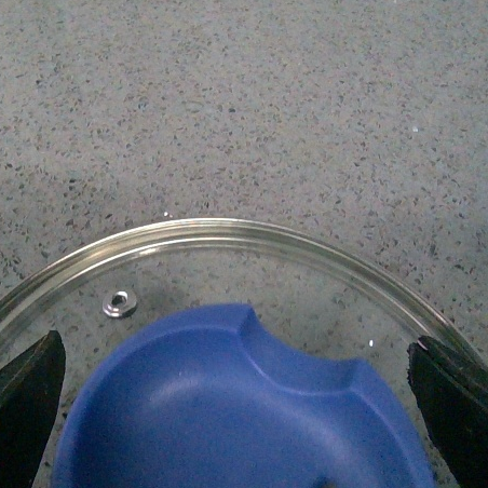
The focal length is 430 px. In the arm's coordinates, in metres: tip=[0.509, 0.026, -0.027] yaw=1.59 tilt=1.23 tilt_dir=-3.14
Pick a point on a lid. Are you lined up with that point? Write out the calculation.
Lid: at (320, 298)
Where the gripper would land if lowered straight down: (230, 349)
Error right in the image ≈ 0.034 m
Error up in the image ≈ 0.032 m
Image right, in the arm's axes = (cos(yaw), sin(yaw)) = (cos(1.59), sin(1.59)) = (-0.019, 1.000)
Image up, in the arm's axes = (-sin(yaw), cos(yaw)) = (-1.000, -0.019)
Move = error right · image right + error up · image up = 0.034 · (-0.019, 1.000) + 0.032 · (-1.000, -0.019) = (-0.033, 0.033) m
New position = tip + move = (0.509, 0.026) + (-0.033, 0.033) = (0.476, 0.059) m
Length of the move = √((-0.033)² + 0.033²) = 0.047 m
Lined up (within 0.02 m)? 0.047 ≥ 0.02, so no
